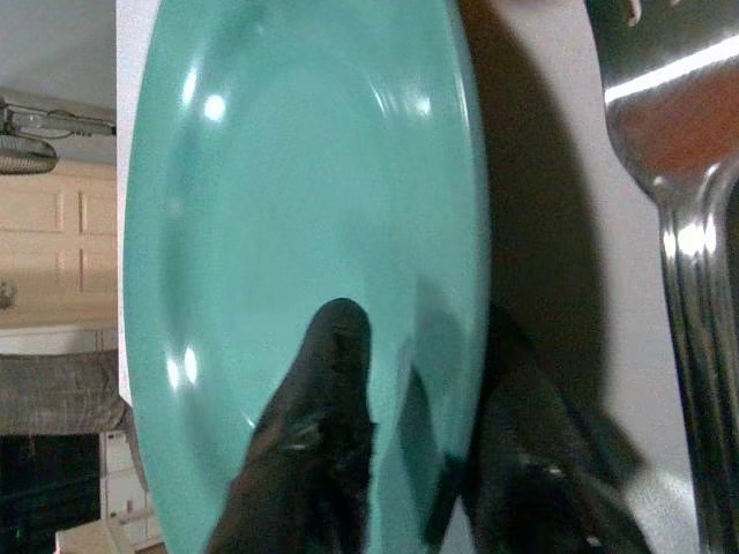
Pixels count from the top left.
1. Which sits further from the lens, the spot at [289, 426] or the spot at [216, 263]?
spot at [216, 263]
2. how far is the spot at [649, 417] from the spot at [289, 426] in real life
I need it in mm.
60
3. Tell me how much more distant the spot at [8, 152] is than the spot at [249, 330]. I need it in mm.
851
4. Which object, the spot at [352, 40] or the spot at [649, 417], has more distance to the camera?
spot at [352, 40]
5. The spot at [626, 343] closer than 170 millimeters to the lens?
yes
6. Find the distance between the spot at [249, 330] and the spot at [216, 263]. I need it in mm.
38
